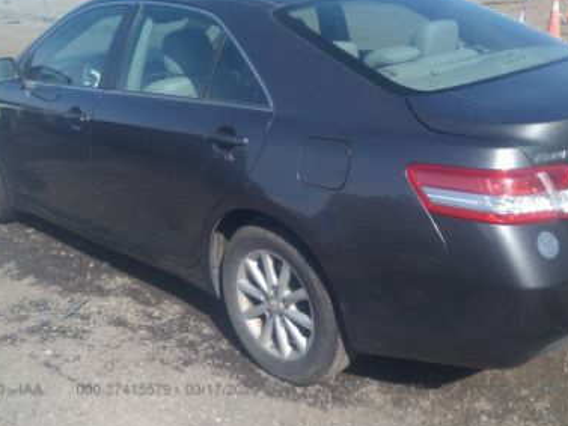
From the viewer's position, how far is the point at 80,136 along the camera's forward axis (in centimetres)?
409

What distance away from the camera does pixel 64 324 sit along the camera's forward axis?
3.99m

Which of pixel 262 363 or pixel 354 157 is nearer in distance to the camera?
pixel 354 157

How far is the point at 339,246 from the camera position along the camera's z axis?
2.80 m

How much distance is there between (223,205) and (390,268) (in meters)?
0.92

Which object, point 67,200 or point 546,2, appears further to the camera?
point 546,2

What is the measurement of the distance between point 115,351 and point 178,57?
145 cm

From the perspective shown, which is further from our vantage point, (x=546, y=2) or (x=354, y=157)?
(x=546, y=2)

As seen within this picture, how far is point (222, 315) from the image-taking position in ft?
13.1

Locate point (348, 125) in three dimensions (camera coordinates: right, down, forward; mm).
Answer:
(242, -325, 2789)

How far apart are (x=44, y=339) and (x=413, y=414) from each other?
6.28ft

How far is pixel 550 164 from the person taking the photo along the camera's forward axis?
2.47 meters

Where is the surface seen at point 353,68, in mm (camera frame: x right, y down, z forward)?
(272, -567, 2940)

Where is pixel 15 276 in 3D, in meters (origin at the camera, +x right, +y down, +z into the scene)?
(-1.61, 0.38, 4.64)

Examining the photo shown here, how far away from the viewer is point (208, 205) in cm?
337

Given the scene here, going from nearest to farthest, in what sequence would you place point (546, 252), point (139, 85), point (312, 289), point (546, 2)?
point (546, 252), point (312, 289), point (139, 85), point (546, 2)

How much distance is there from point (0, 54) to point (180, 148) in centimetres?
1081

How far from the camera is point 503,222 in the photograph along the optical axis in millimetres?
2433

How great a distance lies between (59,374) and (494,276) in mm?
2100

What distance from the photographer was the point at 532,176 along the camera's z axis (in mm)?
2440

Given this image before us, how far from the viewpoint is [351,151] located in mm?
2755

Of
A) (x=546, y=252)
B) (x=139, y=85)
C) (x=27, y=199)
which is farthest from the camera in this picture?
(x=27, y=199)

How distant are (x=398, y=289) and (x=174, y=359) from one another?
136cm
